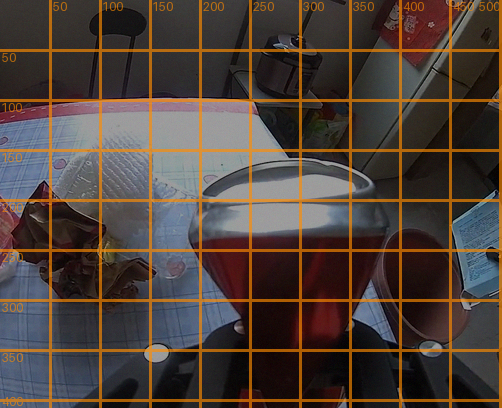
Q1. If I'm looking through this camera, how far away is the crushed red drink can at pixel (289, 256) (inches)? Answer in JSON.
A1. {"estimate_in": 2.3}

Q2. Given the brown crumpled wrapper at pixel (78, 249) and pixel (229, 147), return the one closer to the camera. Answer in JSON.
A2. {"estimate": "brown crumpled wrapper at pixel (78, 249)"}

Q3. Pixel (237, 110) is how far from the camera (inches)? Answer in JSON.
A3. {"estimate_in": 23.4}

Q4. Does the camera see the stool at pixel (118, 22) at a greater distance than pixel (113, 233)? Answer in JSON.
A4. {"estimate": true}

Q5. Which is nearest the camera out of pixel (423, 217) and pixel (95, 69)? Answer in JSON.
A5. {"estimate": "pixel (95, 69)"}

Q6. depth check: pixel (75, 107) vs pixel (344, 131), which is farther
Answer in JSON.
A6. {"estimate": "pixel (344, 131)"}

